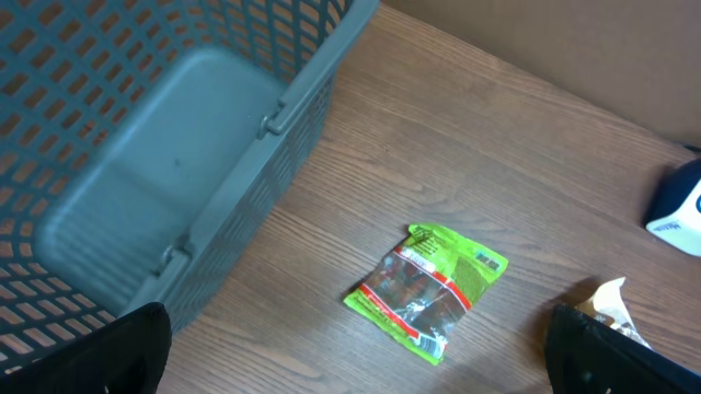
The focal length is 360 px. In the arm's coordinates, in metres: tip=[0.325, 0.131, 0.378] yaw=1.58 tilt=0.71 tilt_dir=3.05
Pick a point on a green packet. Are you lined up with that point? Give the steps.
Green packet: pixel (434, 275)
Going straight down, the gripper lands at: (327, 296)
Offset right in the image: about 0.132 m
Offset up in the image: about 0.027 m
Image right, in the arm's axes = (cos(yaw), sin(yaw)) = (cos(1.58), sin(1.58)) = (-0.009, 1.000)
Image up, in the arm's axes = (-sin(yaw), cos(yaw)) = (-1.000, -0.009)
Move = offset right * image right + offset up * image up = 0.132 * (-0.009, 1.000) + 0.027 * (-1.000, -0.009) = (-0.028, 0.132) m
New position = tip + move = (0.325, 0.131) + (-0.028, 0.132) = (0.297, 0.263) m
Distance to move = sqrt((-0.028)^2 + 0.132^2) = 0.135 m
Lined up (within 0.02 m)? 0.135 >= 0.02, so no
